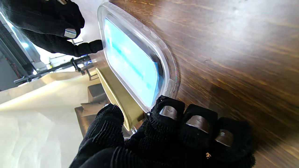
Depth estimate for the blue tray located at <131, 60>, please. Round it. The blue tray located at <131, 60> appears at a camera distance of 20 cm.
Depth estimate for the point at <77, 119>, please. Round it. The point at <77, 119> appears at a camera distance of 70 cm.
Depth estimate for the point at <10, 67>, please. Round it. The point at <10, 67> appears at a camera distance of 364 cm.
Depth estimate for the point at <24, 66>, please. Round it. The point at <24, 66> appears at a camera distance of 376 cm.
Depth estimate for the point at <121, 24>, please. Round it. The point at <121, 24> appears at a camera distance of 19 cm.
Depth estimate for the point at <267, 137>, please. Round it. The point at <267, 137> appears at a camera distance of 7 cm.
